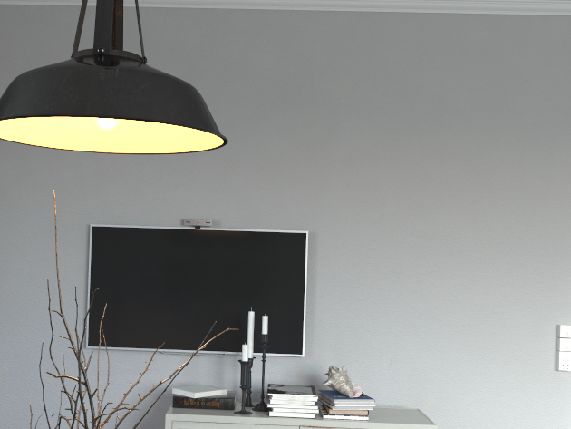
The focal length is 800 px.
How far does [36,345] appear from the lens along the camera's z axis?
387cm

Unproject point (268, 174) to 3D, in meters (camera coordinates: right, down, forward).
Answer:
(-0.08, -0.19, 3.95)

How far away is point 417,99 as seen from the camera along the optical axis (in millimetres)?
3994

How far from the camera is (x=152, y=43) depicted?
397cm

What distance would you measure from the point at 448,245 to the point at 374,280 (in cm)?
39

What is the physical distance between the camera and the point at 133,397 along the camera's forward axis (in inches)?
152

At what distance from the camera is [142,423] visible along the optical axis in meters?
3.86

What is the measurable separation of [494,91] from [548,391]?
147 cm

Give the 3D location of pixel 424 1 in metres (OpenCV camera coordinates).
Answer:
(0.66, -1.02, 3.99)

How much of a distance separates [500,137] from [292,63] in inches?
42.1

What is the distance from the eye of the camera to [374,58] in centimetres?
400

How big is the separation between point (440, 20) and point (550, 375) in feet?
5.90

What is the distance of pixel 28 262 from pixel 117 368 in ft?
2.25

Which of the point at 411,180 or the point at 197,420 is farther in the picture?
the point at 411,180

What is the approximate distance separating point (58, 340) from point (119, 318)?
331 millimetres

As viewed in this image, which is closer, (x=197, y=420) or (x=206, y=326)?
(x=197, y=420)

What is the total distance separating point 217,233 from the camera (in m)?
3.89

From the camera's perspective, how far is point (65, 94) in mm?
1426

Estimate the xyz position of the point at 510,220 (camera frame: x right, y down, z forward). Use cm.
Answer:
(108, 3, 398)

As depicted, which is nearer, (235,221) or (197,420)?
(197,420)

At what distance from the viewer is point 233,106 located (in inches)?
156
